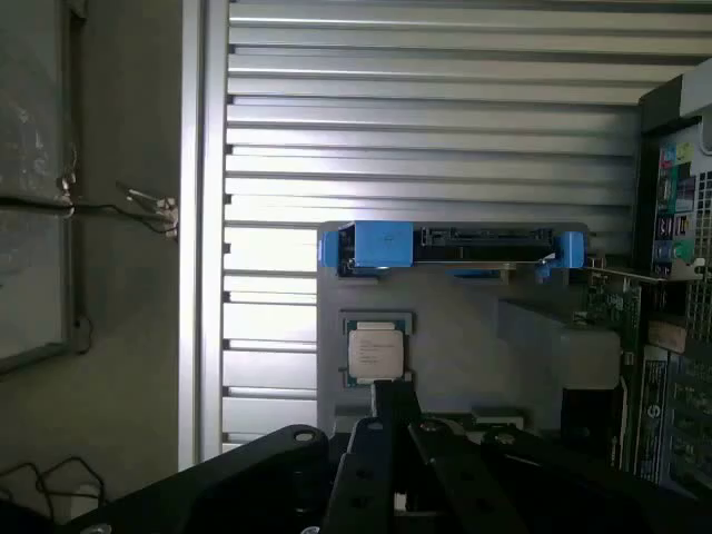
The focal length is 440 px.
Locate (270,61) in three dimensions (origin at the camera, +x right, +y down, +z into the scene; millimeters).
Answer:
(-68, -169, 350)

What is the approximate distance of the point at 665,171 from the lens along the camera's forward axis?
12.50 inches

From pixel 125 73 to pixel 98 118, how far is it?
0.447 feet

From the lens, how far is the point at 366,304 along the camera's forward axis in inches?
13.77

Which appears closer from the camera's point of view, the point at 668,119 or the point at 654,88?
the point at 668,119

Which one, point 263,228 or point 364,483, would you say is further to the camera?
point 263,228

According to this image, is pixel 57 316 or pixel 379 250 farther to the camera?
pixel 57 316

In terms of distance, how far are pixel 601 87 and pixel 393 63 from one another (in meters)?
0.166

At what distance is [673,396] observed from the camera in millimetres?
326

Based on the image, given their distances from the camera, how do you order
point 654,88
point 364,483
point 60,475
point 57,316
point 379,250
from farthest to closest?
point 60,475, point 57,316, point 654,88, point 379,250, point 364,483

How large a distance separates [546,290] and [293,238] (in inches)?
8.10

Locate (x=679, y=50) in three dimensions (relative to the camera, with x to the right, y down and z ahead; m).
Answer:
(0.254, -0.174, 0.340)

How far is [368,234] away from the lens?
0.195 m

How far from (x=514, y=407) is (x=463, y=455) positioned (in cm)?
29.1

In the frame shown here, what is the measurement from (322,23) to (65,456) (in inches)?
54.73

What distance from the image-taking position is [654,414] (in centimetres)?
33.7

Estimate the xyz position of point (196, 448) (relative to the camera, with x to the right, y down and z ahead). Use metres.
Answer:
(-0.133, 0.149, 0.366)

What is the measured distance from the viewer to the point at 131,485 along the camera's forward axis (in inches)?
48.09

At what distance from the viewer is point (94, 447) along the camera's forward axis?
122.2cm

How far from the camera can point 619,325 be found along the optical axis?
11.20 inches

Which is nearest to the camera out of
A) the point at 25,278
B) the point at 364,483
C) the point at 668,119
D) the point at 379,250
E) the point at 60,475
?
the point at 364,483

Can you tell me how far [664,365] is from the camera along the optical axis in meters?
0.333

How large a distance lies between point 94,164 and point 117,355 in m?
0.520
